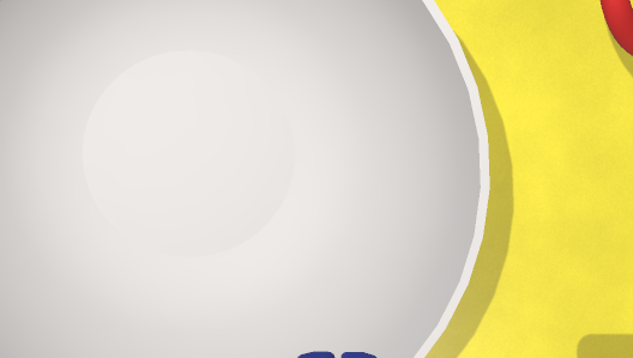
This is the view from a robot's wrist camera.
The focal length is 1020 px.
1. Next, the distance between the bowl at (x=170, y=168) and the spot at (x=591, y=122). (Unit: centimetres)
about 15.9 centimetres
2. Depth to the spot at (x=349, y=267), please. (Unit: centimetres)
about 36.2 centimetres
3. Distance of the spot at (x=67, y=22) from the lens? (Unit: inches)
about 13.4 inches
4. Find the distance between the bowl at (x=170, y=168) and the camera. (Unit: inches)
about 14.4 inches
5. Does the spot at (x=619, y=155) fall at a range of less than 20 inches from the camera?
yes
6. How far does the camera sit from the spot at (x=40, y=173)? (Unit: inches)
about 14.0 inches
